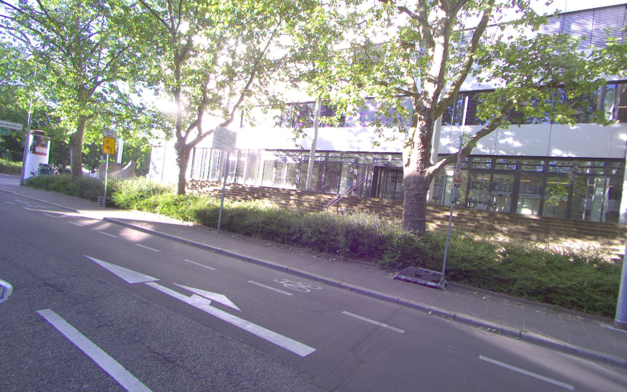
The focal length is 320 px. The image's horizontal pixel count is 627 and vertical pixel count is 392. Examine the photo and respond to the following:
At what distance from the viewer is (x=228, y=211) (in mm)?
12128

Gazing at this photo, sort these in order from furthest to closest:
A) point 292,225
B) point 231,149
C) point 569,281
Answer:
point 231,149
point 292,225
point 569,281

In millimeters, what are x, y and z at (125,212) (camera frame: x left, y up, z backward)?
(8214, -341, -13993)

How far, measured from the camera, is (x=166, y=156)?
1139 inches

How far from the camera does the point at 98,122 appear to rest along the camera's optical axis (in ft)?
75.4

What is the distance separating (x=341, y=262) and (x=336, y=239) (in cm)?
73

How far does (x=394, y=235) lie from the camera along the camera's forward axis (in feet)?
28.2

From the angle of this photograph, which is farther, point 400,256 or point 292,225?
point 292,225

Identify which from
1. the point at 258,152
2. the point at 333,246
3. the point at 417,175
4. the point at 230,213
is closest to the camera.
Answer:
the point at 417,175

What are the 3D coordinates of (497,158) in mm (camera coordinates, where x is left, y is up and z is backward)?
(-10533, 2562, -18624)

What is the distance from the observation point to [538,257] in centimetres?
772

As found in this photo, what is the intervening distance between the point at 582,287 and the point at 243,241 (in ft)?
28.2

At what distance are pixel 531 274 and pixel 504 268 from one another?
2.19 ft

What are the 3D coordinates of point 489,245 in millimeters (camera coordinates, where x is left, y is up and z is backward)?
(-4549, -1029, -8424)

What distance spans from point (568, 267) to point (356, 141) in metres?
17.1

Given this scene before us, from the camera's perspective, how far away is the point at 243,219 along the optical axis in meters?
11.5

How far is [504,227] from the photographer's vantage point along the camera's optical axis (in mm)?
13415

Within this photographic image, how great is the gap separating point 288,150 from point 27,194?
1646 cm

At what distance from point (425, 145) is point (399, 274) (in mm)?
3369

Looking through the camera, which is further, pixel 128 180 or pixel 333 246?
pixel 128 180

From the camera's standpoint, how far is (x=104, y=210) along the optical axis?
14.3 meters

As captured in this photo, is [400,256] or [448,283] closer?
[448,283]

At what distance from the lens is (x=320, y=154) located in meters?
30.4
